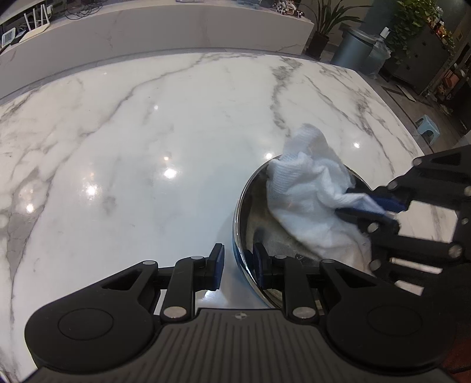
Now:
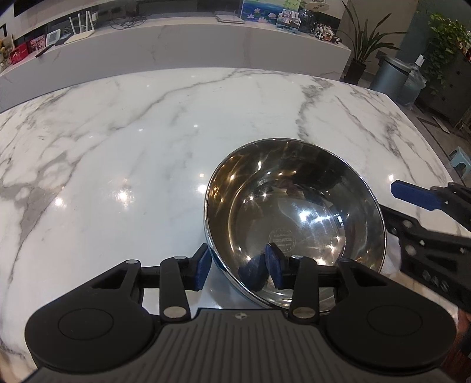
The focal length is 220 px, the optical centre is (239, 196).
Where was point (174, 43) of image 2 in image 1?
[131, 27]
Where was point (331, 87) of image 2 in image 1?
[300, 67]
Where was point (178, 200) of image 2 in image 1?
[165, 206]
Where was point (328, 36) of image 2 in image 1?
[290, 10]
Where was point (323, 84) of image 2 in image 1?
[292, 63]
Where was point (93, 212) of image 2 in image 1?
[80, 232]
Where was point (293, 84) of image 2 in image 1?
[263, 66]
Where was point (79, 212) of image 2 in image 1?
[65, 234]
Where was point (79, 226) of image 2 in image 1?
[68, 250]
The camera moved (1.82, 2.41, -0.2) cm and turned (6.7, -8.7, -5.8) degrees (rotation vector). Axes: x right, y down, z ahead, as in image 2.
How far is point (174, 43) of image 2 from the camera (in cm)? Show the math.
Match in image 1: (131, 27)
Lens distortion: too large to triangulate
Depth ≈ 99.8 cm
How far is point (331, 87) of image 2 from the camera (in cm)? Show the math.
Match in image 1: (300, 67)
Lens distortion: too large to triangulate
Depth ≈ 41.5 cm
